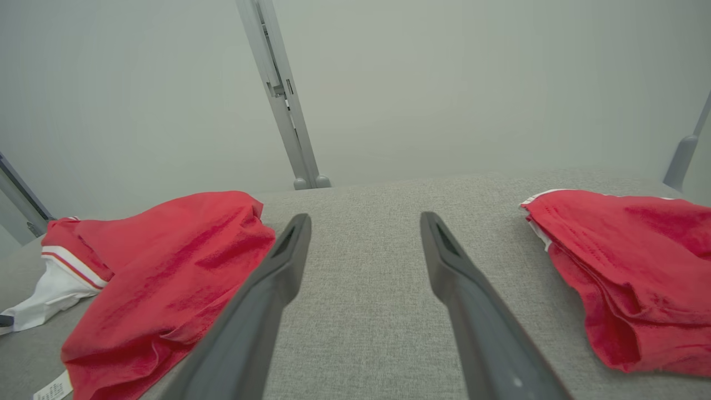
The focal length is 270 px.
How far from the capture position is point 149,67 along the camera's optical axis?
2.233 feet

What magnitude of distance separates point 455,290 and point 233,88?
0.765m

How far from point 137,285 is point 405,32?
63.4 centimetres

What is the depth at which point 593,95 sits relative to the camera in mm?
607

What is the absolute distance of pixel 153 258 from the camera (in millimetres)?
227

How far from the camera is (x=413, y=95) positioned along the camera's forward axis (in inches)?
25.64

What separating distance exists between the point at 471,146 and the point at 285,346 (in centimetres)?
65.2

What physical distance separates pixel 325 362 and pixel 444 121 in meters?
0.620

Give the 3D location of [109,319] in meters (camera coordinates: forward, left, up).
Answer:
(0.204, 0.191, -0.093)

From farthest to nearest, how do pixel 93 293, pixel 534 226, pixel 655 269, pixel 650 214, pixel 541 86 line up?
pixel 541 86, pixel 93 293, pixel 534 226, pixel 650 214, pixel 655 269

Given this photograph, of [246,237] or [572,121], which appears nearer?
[246,237]

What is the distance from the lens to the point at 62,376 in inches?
8.53

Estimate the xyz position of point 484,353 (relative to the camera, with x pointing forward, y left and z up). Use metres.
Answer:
(0.061, -0.029, -0.035)

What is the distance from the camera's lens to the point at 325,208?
1.240ft

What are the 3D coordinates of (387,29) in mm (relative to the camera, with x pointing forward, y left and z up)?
(587, -69, 366)

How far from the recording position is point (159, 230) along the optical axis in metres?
0.292

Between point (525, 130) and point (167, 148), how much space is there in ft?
3.227

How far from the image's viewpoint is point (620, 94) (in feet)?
1.967

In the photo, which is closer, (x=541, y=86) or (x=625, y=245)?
(x=625, y=245)

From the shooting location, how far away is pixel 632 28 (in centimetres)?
53.2

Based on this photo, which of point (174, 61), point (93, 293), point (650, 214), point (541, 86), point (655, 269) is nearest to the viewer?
point (655, 269)

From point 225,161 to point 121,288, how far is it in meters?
0.640

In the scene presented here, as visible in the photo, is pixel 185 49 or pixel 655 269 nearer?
pixel 655 269
